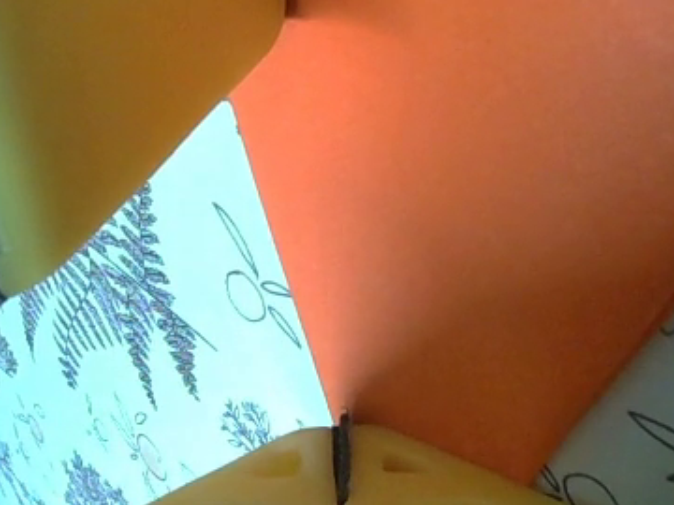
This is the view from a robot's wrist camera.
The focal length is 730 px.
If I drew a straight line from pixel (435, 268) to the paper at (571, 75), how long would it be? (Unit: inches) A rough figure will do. About 1 inch
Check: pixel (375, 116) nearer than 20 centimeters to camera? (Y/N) Y
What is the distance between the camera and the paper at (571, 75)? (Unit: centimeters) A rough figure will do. About 6 centimeters
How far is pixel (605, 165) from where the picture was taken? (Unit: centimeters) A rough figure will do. About 6 centimeters
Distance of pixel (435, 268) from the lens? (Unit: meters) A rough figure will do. About 0.07 meters
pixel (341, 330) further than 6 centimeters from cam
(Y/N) Y
